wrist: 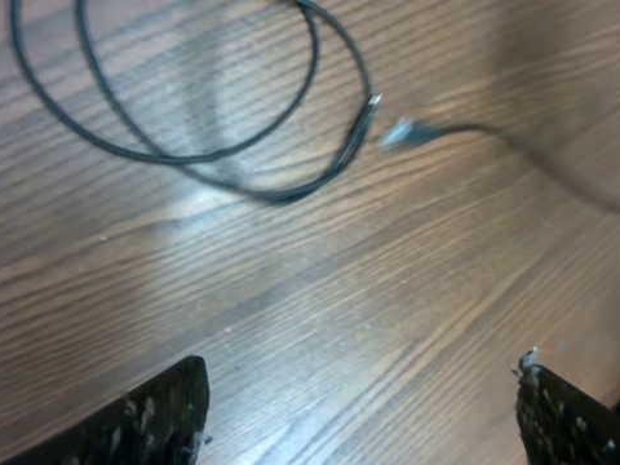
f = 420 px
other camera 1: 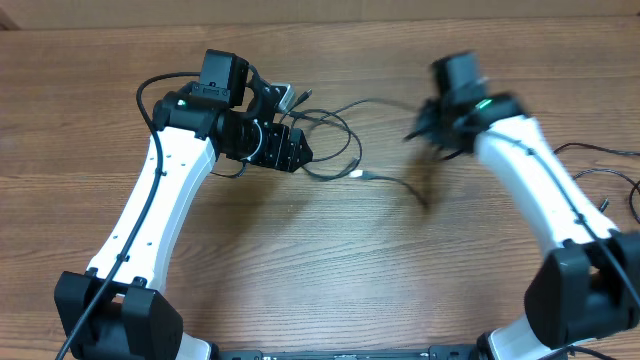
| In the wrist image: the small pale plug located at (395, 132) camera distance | 306 mm |
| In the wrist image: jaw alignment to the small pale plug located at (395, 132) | 19 mm to the right; 4 mm up |
